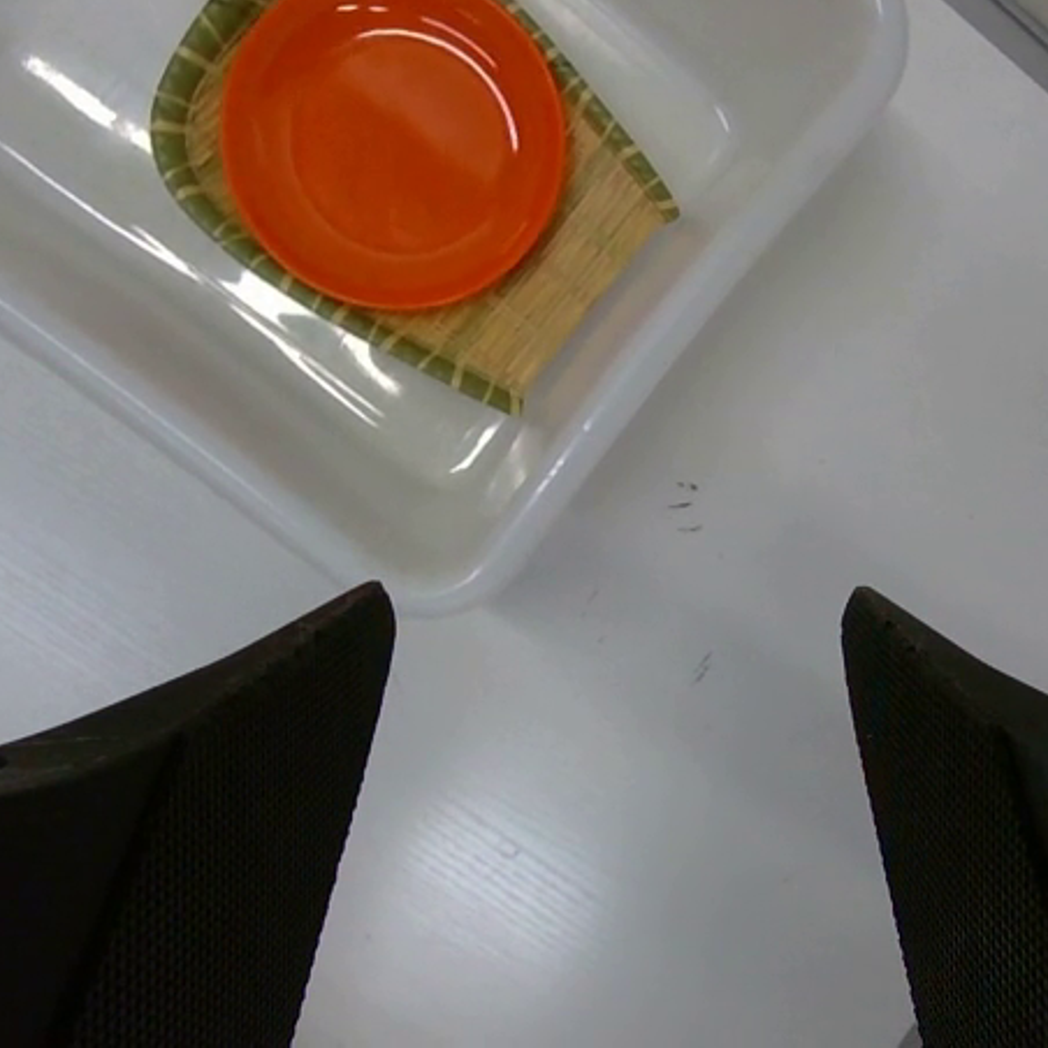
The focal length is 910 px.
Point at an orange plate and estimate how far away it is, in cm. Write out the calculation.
Location: (395, 137)
Edge pixels: (223, 137), (564, 137)
Apparent size = 564 - 223 = 341 px
Physical size ≈ 14.9 cm
Distance from the camera = focal length · physical size / apparent size = 910 · 14.9 / 341 = 39.8 cm
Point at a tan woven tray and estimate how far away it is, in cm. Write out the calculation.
Location: (488, 346)
Edge pixels: (290, 296), (523, 11)
Apparent size = √((523 - 290)² + (296 - 11)²) = 368 px
Physical size ≈ 16.5 cm
Distance from the camera = focal length · physical size / apparent size = 910 · 16.5 / 368 = 40.8 cm
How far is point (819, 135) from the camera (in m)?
0.344
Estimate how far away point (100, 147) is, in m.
0.416
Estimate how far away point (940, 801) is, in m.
0.098
